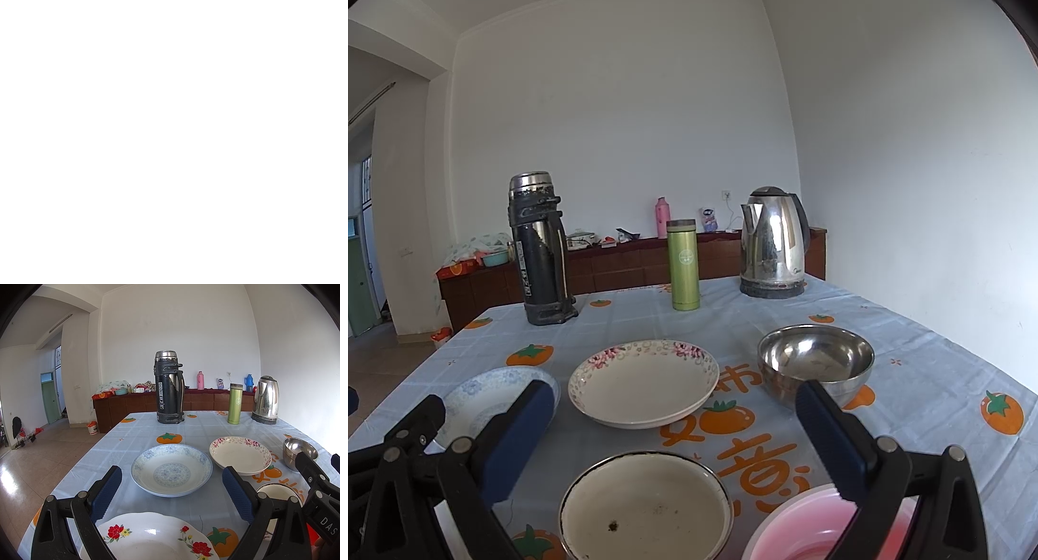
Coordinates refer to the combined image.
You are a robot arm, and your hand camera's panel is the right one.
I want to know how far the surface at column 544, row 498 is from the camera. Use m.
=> 0.167 m
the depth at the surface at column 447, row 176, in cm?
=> 211.8 cm
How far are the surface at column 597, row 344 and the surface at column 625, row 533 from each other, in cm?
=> 35.0 cm
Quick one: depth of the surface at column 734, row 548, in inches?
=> 5.1 in
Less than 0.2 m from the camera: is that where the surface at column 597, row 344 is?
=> no
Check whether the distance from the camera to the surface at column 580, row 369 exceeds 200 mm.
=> yes
